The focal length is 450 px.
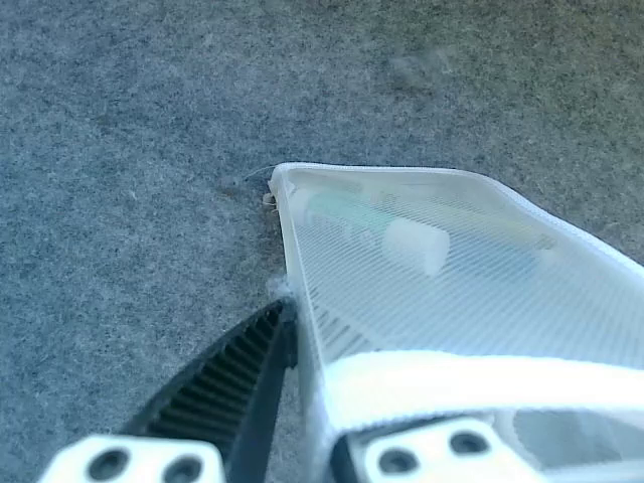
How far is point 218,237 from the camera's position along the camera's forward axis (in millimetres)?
263

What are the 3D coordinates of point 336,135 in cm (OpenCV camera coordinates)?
(0.9, -6.6, 28.2)

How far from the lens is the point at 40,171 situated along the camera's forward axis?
262 mm

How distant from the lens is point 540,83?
0.302 metres

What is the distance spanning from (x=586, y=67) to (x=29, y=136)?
0.355m

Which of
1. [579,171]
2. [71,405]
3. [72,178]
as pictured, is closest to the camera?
[71,405]

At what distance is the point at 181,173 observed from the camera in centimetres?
26.9

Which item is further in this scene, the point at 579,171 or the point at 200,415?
the point at 579,171

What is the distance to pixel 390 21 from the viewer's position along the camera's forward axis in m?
0.301

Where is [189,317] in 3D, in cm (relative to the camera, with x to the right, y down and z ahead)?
(-7.3, 4.2, 25.3)

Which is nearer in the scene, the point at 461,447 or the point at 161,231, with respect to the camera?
the point at 461,447

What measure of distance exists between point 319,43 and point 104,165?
0.152 m

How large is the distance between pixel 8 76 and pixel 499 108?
303 mm

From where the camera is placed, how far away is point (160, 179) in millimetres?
267

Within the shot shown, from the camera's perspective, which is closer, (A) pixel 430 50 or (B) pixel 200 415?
(B) pixel 200 415

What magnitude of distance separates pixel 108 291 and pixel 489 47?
11.11 inches

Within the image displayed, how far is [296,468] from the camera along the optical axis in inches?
9.41

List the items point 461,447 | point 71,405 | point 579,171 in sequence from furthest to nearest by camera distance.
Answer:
point 579,171 → point 71,405 → point 461,447

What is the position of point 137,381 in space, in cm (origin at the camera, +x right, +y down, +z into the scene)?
(-9.8, 7.5, 24.4)

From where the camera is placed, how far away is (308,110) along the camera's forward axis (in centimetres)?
28.3

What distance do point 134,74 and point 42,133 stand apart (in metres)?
0.063

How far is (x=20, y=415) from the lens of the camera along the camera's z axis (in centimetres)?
23.6

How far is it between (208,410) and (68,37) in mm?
279
